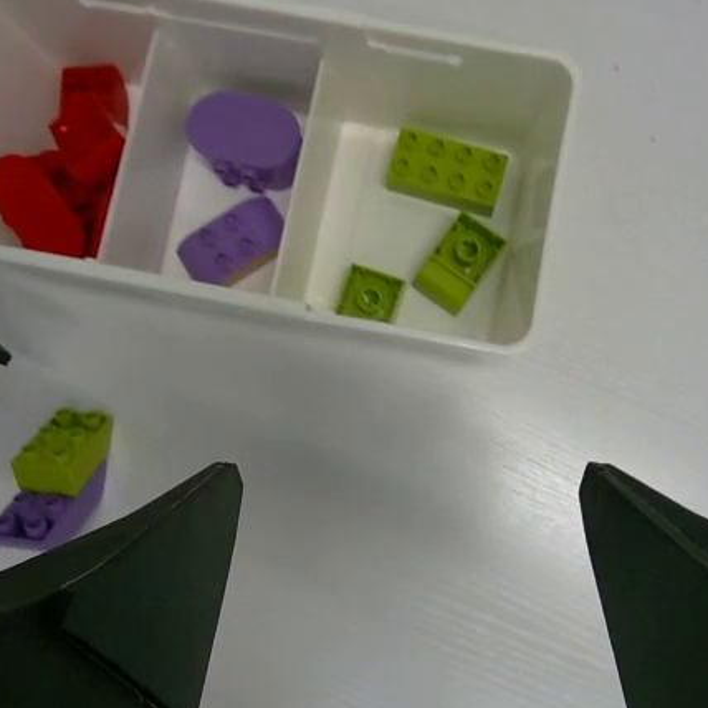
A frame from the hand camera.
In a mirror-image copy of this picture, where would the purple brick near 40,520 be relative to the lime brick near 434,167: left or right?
right
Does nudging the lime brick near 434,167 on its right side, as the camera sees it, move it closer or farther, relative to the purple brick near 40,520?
closer
